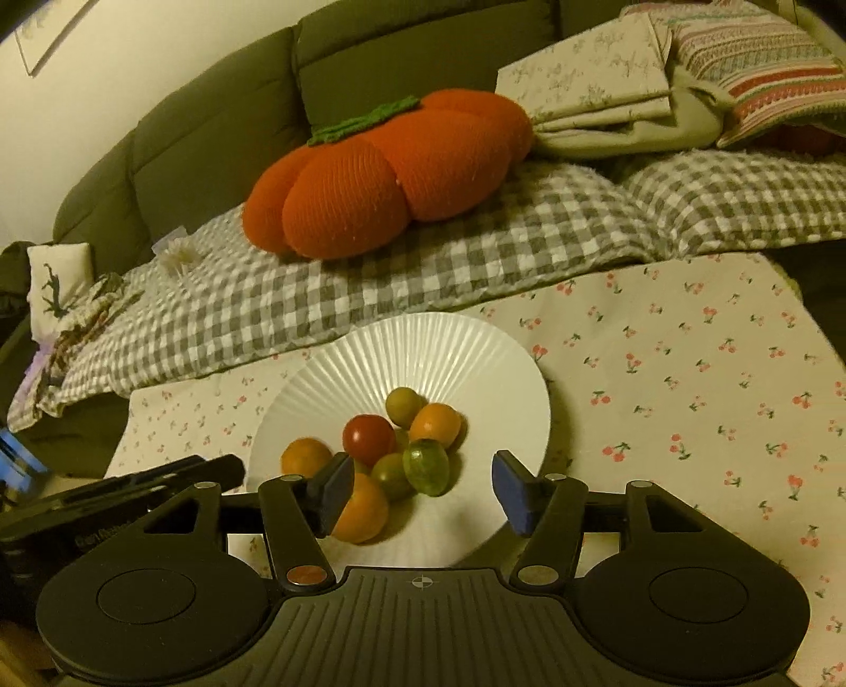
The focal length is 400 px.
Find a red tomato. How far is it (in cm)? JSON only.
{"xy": [369, 435], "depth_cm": 25.9}
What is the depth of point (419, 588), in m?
0.055
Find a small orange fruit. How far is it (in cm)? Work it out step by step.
Location: (437, 423)
Edges: (414, 419), (460, 430)
Apparent span = sqrt((460 - 414)^2 + (430 - 419)^2) = 47 px
Actual span: about 3.1 cm
Depth = focal length * actual span / apparent span = 400 * 3.1 / 47 = 26.4 cm
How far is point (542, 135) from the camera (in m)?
0.441
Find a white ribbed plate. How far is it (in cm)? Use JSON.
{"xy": [423, 344], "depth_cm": 30.8}
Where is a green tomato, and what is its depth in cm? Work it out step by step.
Location: (426, 466)
Edges: (404, 470), (450, 466)
Apparent span = sqrt((450 - 404)^2 + (470 - 466)^2) = 46 px
Actual span: about 2.7 cm
Depth = focal length * actual span / apparent span = 400 * 2.7 / 46 = 23.5 cm
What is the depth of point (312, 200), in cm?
33.7
